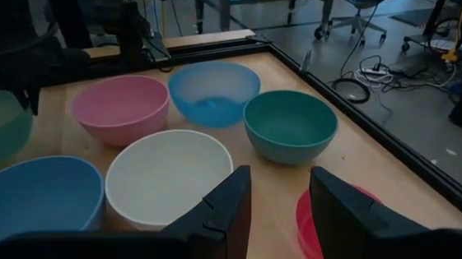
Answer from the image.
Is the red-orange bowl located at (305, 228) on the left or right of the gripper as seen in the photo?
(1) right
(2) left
(1)
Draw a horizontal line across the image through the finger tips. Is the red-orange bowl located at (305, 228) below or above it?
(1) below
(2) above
(1)
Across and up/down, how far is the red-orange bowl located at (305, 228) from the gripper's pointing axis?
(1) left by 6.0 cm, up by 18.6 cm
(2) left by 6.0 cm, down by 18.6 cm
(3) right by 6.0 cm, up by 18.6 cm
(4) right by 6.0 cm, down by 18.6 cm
(4)
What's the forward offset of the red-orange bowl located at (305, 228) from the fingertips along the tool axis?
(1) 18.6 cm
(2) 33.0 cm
(1)
